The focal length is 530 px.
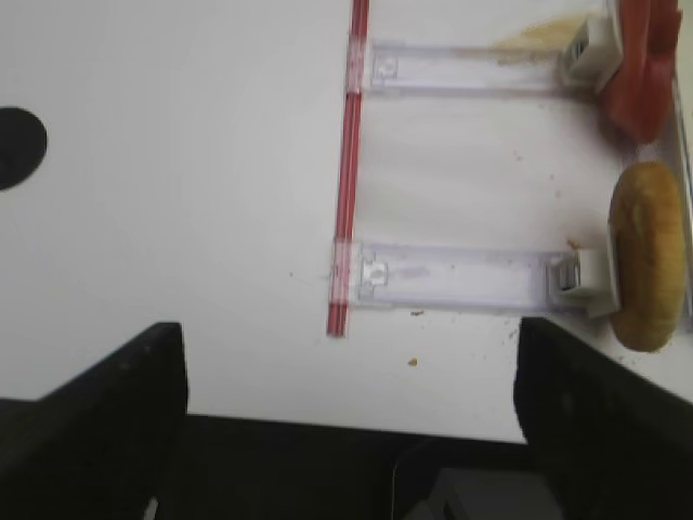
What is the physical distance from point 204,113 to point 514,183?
0.197 metres

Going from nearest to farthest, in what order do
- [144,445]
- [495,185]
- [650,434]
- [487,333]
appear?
[650,434], [144,445], [487,333], [495,185]

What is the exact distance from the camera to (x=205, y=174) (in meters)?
0.325

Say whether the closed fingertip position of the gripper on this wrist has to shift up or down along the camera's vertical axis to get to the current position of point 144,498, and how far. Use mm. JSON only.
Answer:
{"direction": "down", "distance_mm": 21}

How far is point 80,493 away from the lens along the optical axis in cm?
7.7

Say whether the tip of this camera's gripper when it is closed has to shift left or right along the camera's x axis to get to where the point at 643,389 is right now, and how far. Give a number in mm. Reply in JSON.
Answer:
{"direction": "right", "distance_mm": 46}

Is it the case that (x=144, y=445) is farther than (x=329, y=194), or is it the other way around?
(x=329, y=194)

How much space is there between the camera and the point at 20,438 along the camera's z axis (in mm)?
72

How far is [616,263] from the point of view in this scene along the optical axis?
24.4 centimetres

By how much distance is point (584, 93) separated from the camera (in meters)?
0.327

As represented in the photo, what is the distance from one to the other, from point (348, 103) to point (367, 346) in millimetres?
151

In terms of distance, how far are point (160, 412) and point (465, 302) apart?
0.216m

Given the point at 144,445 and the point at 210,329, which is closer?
the point at 144,445

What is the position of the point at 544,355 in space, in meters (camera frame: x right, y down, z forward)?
(0.038, 0.024, 0.105)

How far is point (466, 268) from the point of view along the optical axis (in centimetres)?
30.1

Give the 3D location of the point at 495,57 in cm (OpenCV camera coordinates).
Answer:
(9.4, -11.3, 33.9)

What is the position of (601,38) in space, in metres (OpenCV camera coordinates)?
(0.138, -0.107, 0.290)

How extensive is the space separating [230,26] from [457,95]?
158 mm

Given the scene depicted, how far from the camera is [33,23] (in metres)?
0.364

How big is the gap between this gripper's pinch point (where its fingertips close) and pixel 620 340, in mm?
179

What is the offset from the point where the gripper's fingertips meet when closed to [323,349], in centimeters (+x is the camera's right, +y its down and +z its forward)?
(-1.5, 3.5, 17.2)

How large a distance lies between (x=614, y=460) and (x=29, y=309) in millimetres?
318

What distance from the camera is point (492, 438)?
0.277 meters

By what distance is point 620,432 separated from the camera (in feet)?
0.259

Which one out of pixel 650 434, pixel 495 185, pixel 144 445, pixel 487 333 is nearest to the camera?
pixel 650 434

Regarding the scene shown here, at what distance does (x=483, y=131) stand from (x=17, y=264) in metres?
0.288
